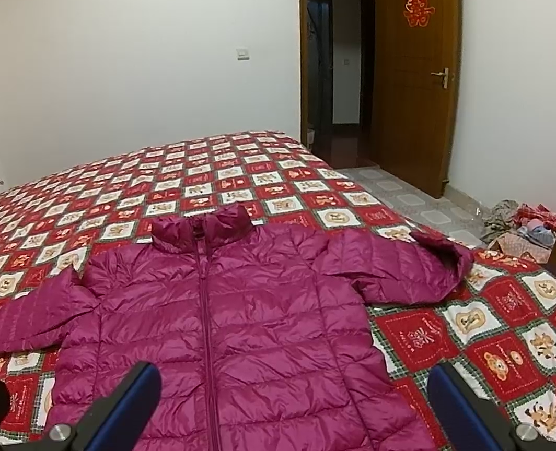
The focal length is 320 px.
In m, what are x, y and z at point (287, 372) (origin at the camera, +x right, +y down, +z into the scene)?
(0.005, 0.091, 0.187)

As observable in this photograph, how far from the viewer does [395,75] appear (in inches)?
93.89

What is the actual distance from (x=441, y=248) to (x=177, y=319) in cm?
25.4

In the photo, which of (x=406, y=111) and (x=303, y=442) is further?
(x=406, y=111)

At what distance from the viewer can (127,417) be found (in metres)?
0.074

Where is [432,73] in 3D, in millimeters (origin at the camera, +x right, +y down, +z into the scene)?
(1085, -1154, 1971)

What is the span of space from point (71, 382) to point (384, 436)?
0.212 meters

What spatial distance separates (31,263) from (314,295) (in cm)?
44.2

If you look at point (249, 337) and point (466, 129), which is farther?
point (466, 129)

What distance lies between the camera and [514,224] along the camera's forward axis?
146.7cm

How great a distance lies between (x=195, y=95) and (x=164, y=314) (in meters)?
2.097

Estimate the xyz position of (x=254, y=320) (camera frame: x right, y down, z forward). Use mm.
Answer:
(-18, 70, 234)

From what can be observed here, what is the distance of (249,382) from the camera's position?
0.182 meters

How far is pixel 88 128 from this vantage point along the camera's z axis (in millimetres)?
1836

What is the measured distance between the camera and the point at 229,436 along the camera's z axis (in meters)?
0.149

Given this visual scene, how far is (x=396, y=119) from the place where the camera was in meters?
2.534

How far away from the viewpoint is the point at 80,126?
5.911 feet

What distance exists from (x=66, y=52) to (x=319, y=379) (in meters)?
2.322

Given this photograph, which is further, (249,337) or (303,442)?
(249,337)

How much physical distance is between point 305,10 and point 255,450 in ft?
8.374

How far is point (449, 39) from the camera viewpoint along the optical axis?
1.720m

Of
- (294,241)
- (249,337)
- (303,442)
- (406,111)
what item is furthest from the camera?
(406,111)

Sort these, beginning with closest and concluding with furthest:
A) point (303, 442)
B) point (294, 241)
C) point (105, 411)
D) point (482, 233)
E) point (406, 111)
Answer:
point (105, 411) < point (303, 442) < point (294, 241) < point (482, 233) < point (406, 111)
